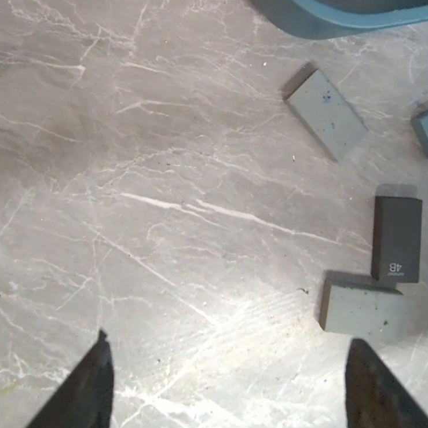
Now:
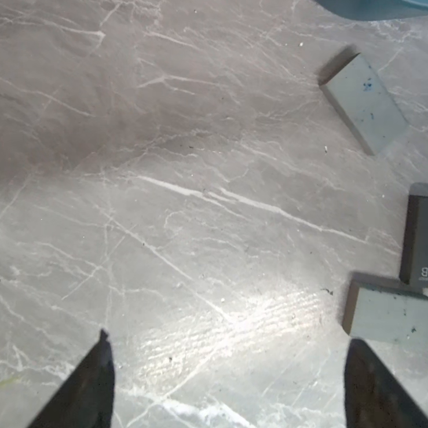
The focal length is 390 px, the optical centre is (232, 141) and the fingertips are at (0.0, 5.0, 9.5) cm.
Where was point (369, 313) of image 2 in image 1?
[342, 309]
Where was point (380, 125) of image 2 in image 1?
[340, 134]
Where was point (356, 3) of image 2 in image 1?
[311, 25]
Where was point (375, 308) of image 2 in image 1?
[348, 304]
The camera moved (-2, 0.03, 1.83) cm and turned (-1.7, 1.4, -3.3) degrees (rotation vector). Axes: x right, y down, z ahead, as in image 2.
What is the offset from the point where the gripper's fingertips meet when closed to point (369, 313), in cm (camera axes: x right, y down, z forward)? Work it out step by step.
Same point in image 1: (342, 309)
Lens distortion: small
Without the rotation = (342, 309) rotated by (1.7, -1.4, 3.3) degrees = (321, 300)
Parallax in x = 321 - 369 = -48 px
Pixels from centre = 321 - 232 = 89 px
Depth = (focal length * move right - pixels from centre * move ahead) / parallax = (390 * (-2) - 89 * 1.83) / (-48) = (-780 - 162.87) / (-48) = -942.87 / (-48) = 19.6 cm
Right of the camera: about 6.9 cm
Down from the camera: about 8.1 cm
From the fingertips = (right, down, depth) - fingertips = (6.9, 8.1, 19.6) - (0.0, 5.0, 9.5) = (6.9, 3.1, 10.1) cm
Between the fingers? no
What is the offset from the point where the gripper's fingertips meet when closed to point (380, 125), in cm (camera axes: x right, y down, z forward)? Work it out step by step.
Same point in image 1: (340, 134)
Lens distortion: small
Without the rotation = (340, 134) rotated by (1.7, -1.4, 3.3) degrees = (330, 128)
Parallax in x = 330 - 380 = -50 px
Pixels from centre = 330 - 232 = 98 px
Depth = (focal length * move right - pixels from centre * move ahead) / parallax = (390 * (-2) - 98 * 1.83) / (-50) = (-780 - 179.34) / (-50) = -959.34 / (-50) = 19.2 cm
Right of the camera = (x - centre x) * depth / focal length = (380 - 232) * 19.2 / 390 = 7.3 cm
Down from the camera = (y - centre y) * depth / focal length = (125 - 141) * 19.2 / 390 = -0.8 cm
From the fingertips = (right, down, depth) - fingertips = (7.3, -0.8, 19.2) - (0.0, 5.0, 9.5) = (7.3, -5.8, 9.7) cm
Between the fingers? no
